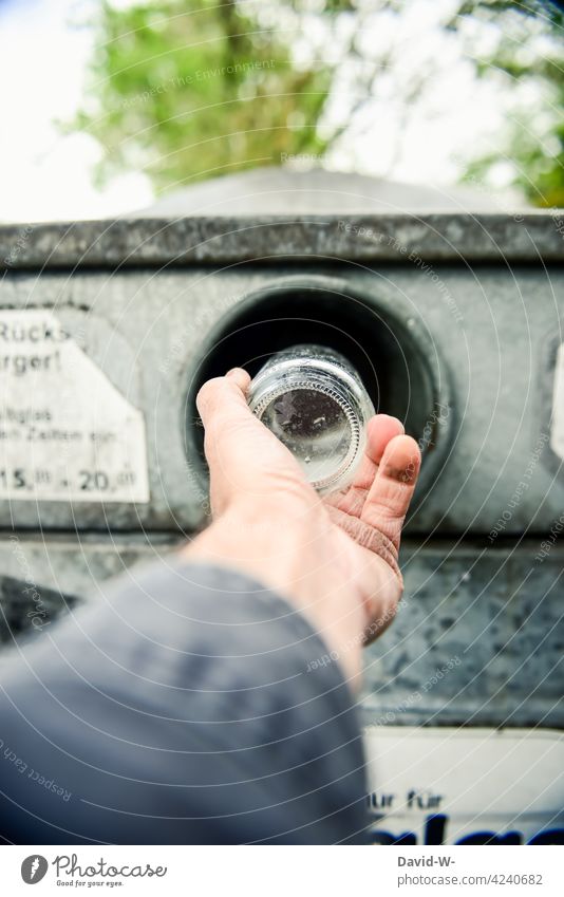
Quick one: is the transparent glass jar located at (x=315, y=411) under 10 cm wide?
Yes
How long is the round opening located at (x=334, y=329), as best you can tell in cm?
14.4 cm
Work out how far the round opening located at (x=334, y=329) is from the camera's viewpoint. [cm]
62.2 cm
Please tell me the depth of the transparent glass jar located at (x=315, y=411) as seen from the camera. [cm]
53.4 cm
